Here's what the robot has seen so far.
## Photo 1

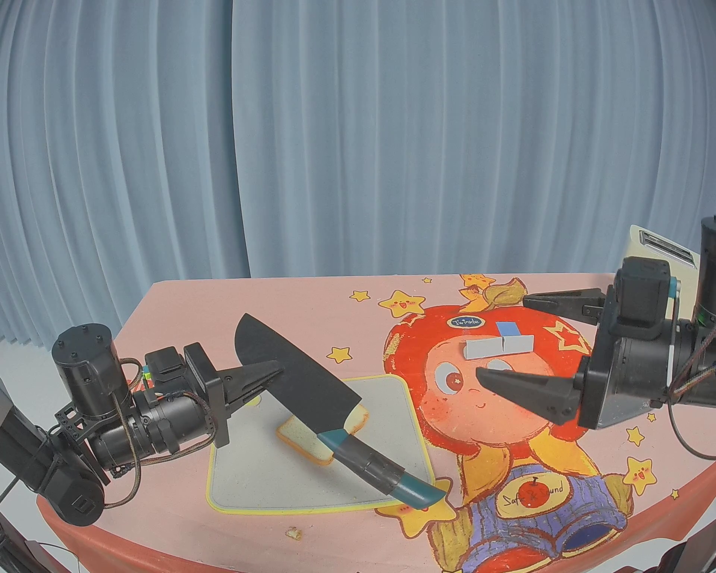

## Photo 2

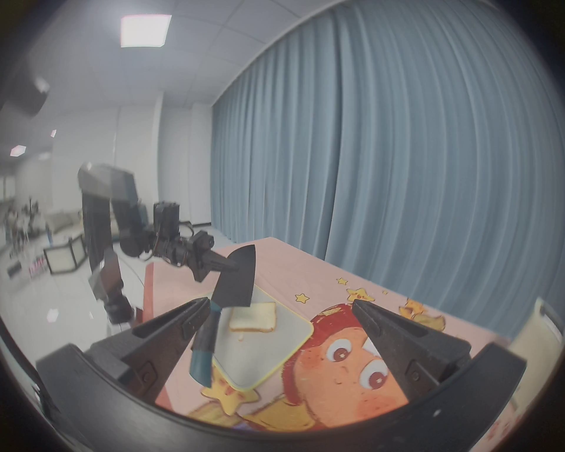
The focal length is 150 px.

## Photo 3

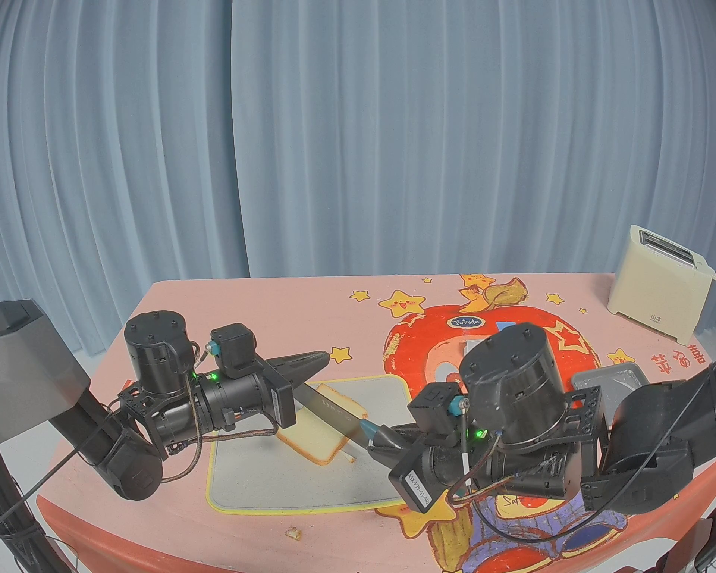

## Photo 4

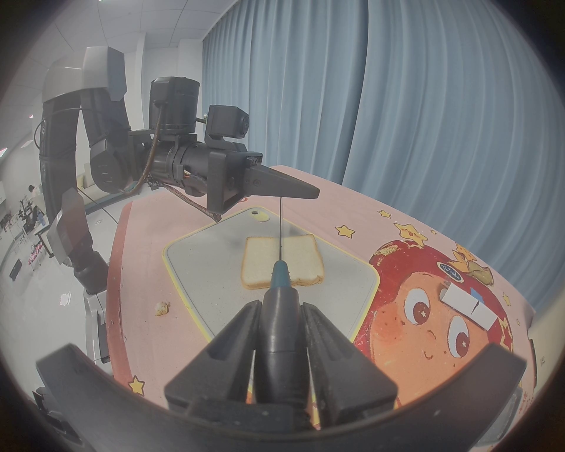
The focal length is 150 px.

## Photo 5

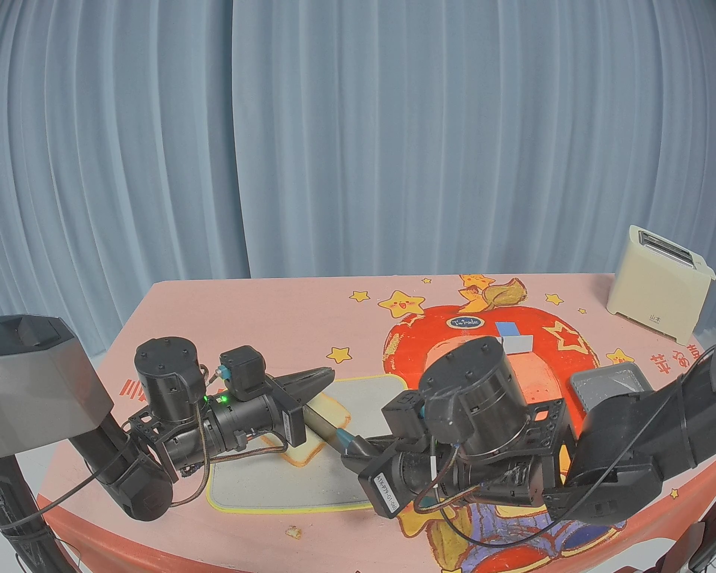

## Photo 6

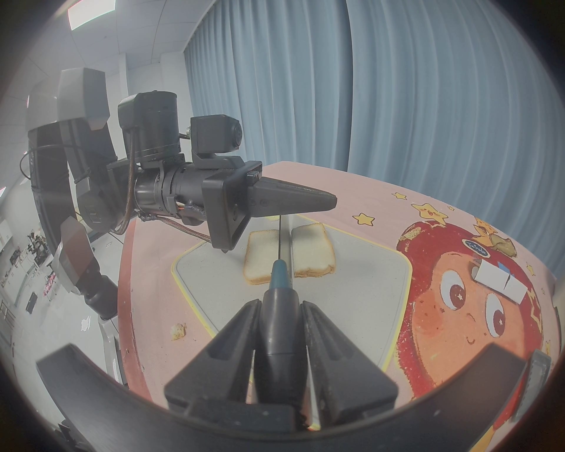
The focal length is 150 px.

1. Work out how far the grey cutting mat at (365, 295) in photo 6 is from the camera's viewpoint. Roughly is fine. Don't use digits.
thirteen centimetres
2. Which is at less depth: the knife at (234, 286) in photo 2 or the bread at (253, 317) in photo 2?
the knife
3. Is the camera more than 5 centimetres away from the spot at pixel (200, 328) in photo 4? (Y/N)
Y
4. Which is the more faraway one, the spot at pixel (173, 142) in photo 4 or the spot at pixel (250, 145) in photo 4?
the spot at pixel (250, 145) in photo 4
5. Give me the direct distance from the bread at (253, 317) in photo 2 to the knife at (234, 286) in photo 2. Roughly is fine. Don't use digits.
ten centimetres
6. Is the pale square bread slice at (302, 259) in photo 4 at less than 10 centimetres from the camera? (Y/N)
N
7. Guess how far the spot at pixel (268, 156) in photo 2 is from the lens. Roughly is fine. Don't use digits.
one hundred fifty centimetres
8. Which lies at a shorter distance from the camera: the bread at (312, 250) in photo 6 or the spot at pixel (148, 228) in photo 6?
the bread at (312, 250) in photo 6
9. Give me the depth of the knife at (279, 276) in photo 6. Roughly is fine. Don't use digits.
nine centimetres
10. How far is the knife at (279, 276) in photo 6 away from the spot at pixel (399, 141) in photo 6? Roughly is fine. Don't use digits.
ninety-one centimetres
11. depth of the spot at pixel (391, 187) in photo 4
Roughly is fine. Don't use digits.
seventy-three centimetres
